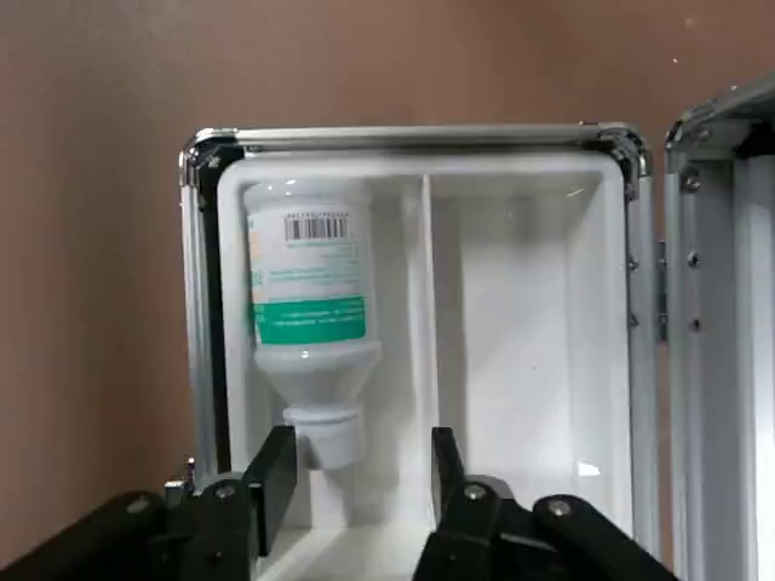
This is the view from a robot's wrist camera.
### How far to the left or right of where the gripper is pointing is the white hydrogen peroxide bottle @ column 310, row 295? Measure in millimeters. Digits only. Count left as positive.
18

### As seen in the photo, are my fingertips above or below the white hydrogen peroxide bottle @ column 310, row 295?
below

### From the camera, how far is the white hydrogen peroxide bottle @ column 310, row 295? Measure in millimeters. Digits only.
153

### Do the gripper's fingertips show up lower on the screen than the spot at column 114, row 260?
yes

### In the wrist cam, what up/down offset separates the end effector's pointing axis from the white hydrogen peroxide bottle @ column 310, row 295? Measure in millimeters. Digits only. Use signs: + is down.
-51

